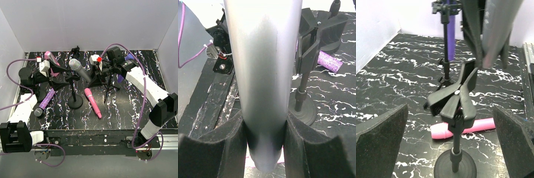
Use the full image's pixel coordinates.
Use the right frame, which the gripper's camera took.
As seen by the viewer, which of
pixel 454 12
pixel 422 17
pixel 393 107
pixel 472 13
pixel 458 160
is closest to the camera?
pixel 472 13

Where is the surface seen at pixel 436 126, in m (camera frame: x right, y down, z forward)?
(-0.025, 0.107, 0.419)

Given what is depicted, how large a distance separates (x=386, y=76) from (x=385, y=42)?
0.288m

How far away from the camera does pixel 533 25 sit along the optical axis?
2.344 feet

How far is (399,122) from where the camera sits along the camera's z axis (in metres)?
0.131

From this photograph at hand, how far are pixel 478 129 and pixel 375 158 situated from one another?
37.7 centimetres

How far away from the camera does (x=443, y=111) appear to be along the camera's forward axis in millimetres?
143

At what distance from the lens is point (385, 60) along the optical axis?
71.4 centimetres

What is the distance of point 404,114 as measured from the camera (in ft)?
0.472

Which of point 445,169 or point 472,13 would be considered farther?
point 445,169

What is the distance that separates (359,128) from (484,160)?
38.0cm

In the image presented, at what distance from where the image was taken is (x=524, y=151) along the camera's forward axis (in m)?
0.083

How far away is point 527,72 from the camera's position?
0.628 meters

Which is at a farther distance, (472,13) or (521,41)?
(521,41)

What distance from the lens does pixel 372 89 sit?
1.917 feet

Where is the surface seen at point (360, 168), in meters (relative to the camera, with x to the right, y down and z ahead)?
(-0.043, 0.041, 0.075)

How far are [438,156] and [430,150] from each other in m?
0.029
